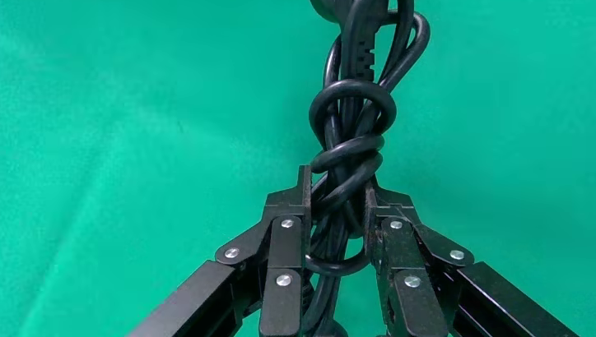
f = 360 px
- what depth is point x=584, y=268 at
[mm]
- roughly 223 millimetres
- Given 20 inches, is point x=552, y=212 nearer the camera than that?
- yes
